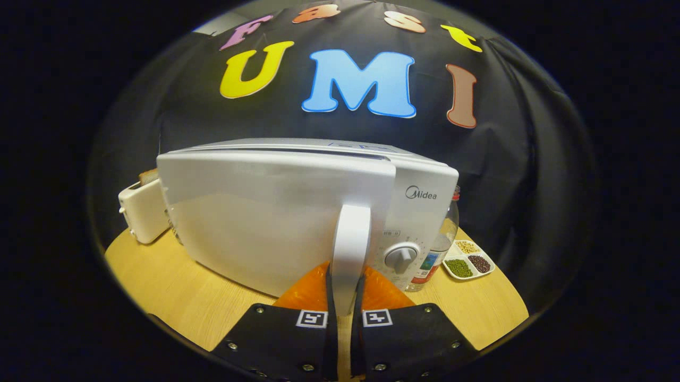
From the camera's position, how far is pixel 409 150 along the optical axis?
482 mm

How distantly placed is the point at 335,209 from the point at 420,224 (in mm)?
83

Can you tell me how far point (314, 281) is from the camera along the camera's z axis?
103mm

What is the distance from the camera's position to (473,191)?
0.503 meters

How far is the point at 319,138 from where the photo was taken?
48.6cm

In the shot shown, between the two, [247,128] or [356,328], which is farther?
[247,128]

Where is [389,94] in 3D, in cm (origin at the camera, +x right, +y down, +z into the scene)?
(13.2, -35.3, 41.6)

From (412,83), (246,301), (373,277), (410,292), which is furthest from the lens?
(412,83)

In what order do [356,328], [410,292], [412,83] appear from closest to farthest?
[356,328], [410,292], [412,83]

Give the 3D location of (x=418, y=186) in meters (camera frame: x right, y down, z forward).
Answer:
(0.060, -0.011, 0.133)

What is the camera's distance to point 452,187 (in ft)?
0.430

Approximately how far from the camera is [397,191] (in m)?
0.137

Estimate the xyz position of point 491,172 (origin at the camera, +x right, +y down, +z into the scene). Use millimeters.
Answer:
(531, -107, 459)

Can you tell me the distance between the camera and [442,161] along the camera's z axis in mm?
485

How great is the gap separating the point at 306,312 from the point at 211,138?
0.728 metres

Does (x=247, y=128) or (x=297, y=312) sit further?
(x=247, y=128)

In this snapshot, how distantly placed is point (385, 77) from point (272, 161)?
1.674 ft

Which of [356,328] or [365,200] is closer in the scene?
[356,328]

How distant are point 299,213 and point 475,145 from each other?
2.040ft

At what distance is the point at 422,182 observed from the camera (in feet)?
0.429

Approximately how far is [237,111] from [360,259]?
2.153 ft

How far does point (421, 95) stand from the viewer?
1.336ft

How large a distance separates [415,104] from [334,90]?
246 millimetres
